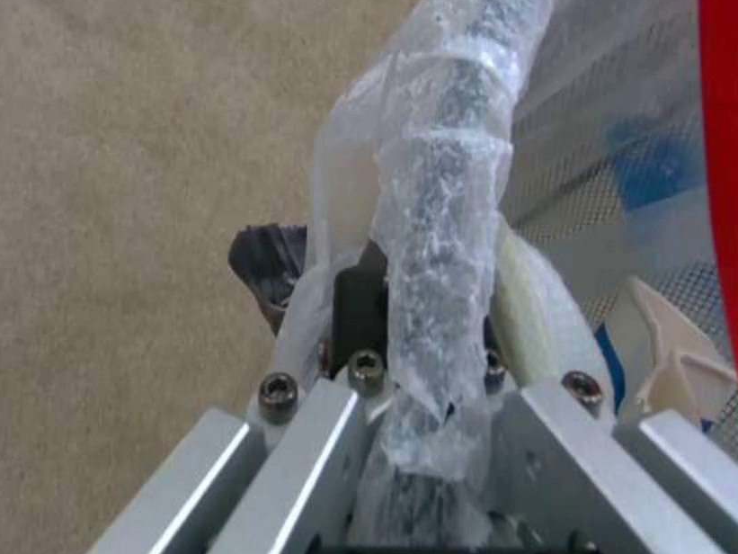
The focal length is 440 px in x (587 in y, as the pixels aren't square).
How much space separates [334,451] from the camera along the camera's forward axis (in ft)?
0.262

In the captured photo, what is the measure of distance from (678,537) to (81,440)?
0.409m

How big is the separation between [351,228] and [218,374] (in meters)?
0.311

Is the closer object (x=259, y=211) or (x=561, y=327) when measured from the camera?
(x=561, y=327)

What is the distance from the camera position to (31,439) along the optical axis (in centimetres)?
34.1

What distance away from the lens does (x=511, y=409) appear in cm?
9.3

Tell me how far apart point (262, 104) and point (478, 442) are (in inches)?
21.46

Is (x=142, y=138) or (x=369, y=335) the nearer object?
(x=369, y=335)

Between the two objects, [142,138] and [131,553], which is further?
[142,138]

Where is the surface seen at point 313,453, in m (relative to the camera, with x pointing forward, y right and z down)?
(0.077, -0.010, 0.023)

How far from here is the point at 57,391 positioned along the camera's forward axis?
360mm

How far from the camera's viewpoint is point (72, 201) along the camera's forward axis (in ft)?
1.403

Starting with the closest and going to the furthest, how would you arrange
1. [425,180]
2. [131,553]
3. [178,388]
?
[131,553] < [425,180] < [178,388]

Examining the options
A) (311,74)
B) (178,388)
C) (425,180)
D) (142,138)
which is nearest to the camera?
(425,180)

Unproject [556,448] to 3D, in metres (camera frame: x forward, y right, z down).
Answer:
(0.080, 0.034, 0.023)

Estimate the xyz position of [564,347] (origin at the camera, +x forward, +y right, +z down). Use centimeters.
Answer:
(11.8, 5.2, 1.4)

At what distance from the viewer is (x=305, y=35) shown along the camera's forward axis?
0.668 metres

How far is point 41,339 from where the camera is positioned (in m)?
0.370

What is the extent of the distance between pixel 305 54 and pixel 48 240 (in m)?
0.393

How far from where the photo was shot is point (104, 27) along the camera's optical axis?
0.532 m

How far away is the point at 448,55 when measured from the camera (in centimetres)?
11.4

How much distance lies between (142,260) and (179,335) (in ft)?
0.235
